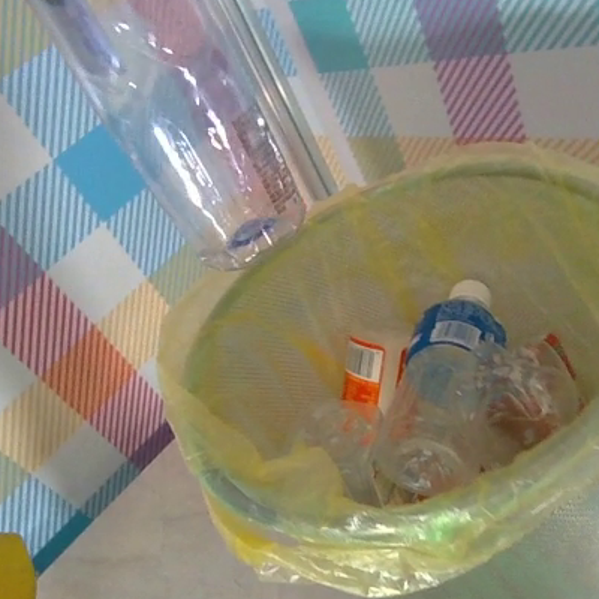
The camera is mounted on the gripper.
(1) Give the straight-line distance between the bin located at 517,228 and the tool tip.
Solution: about 33.6 cm
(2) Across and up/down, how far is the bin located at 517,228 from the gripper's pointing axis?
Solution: 12.9 cm right and 3.2 cm down
